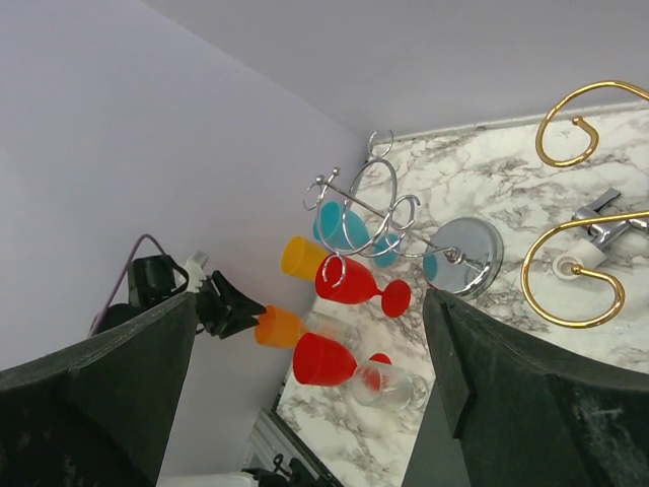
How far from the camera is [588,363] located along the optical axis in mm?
77

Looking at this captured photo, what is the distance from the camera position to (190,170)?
84.2 cm

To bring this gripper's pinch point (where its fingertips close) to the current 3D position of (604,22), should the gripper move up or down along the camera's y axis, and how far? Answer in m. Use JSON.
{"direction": "up", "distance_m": 0.281}

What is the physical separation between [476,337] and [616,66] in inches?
23.47

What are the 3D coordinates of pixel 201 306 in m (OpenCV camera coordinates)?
(-0.221, 0.106, 0.693)

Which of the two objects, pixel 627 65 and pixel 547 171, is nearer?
pixel 627 65

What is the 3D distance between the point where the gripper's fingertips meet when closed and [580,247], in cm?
48.0

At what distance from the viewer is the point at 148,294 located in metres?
0.644

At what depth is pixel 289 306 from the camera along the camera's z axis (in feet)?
3.300

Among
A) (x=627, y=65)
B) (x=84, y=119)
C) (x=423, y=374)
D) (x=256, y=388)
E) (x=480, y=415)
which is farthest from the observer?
(x=256, y=388)

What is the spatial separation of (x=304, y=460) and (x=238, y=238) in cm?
49.5

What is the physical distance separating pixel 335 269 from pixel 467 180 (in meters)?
0.304

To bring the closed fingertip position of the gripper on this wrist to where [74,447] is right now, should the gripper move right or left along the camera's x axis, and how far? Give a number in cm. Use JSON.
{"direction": "left", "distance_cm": 4.4}

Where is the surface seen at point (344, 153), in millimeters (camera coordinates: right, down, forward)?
(43, -241, 1038)

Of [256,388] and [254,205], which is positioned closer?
[254,205]

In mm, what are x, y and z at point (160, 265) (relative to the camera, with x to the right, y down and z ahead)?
(-279, 32, 663)

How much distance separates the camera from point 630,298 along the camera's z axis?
0.473m

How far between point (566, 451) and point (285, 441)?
929mm

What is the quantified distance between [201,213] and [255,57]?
1.151 ft

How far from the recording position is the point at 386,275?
0.822 metres

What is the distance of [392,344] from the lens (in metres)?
0.742

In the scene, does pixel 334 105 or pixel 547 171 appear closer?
pixel 547 171

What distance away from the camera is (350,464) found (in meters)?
0.723

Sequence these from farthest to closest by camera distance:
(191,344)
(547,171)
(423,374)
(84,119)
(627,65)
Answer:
(84,119), (423,374), (547,171), (627,65), (191,344)

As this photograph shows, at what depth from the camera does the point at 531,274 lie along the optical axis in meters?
0.579

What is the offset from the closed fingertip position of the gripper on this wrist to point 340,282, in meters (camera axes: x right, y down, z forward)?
(0.026, 0.040, 0.504)

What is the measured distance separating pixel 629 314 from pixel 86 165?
2.923ft
